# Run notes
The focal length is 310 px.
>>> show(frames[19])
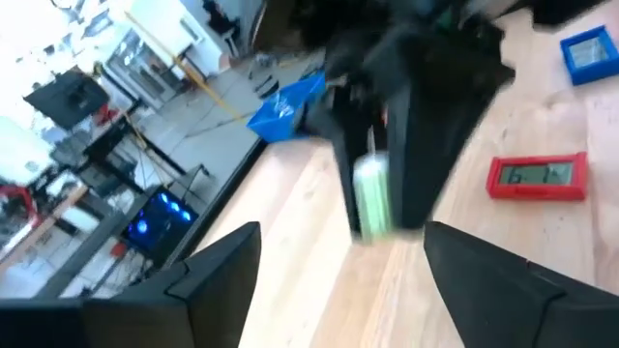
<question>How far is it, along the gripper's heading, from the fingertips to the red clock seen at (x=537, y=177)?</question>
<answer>5.0 inches</answer>
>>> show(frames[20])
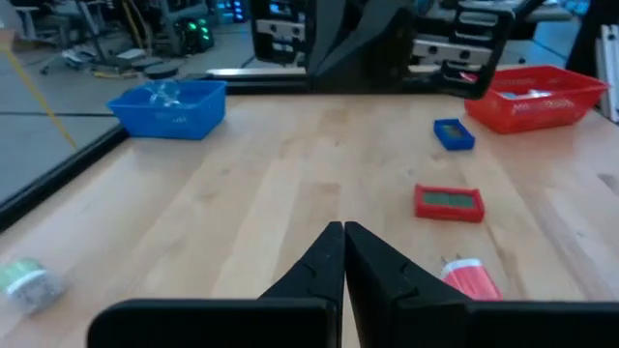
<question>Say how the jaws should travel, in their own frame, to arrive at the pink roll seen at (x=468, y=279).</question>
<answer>right 3.8 inches, down 3.3 inches, forward 3.2 inches</answer>
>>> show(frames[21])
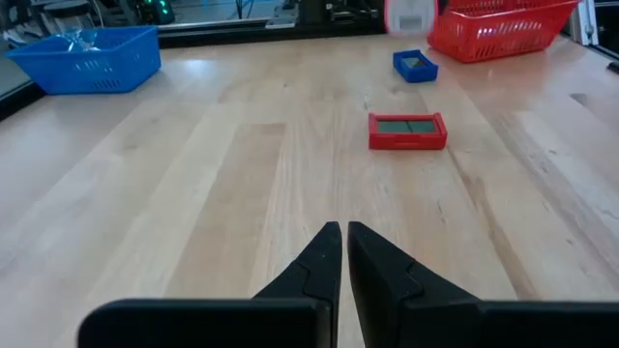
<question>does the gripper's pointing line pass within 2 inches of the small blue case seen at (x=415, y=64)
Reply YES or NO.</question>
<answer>NO</answer>
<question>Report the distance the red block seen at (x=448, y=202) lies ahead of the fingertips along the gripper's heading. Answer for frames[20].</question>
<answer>7.1 inches</answer>
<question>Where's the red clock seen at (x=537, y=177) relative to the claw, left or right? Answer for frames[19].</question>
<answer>right</answer>
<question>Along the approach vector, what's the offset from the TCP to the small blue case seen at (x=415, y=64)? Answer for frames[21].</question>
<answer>11.9 inches</answer>
